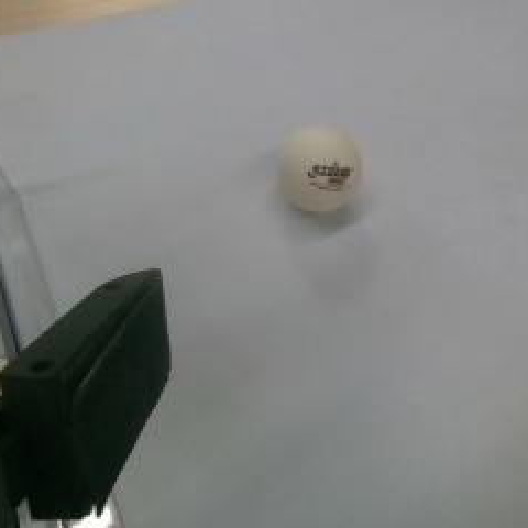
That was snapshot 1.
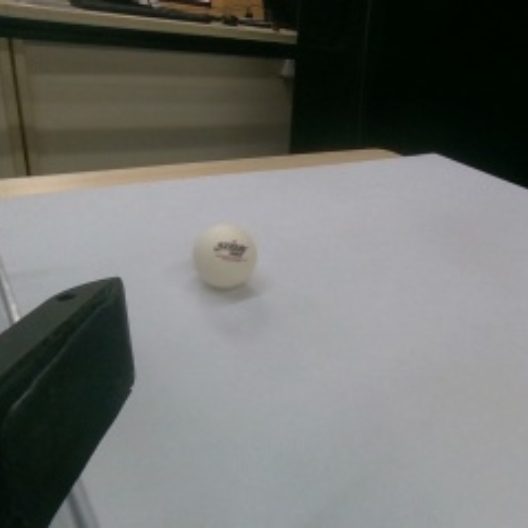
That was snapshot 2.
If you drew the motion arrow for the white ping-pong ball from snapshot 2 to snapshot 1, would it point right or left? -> right
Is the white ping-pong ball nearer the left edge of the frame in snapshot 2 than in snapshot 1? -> yes
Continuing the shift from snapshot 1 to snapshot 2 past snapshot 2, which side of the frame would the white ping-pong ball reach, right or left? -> left
